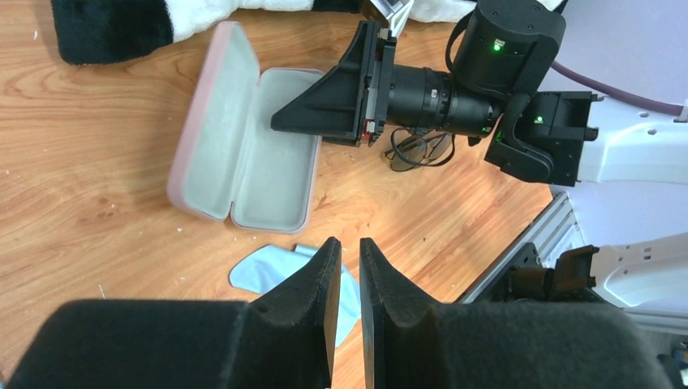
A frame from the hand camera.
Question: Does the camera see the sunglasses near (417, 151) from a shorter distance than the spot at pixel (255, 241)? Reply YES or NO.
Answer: NO

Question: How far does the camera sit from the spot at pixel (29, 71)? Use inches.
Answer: Approximately 9.8 inches.

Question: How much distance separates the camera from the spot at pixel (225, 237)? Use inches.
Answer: 12.3 inches or so.

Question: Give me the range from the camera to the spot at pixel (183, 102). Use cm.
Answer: 30.8 centimetres, roughly.

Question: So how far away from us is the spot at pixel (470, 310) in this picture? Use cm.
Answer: It's about 3.3 centimetres away.

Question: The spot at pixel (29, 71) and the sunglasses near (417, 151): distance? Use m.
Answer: Approximately 0.389 metres.

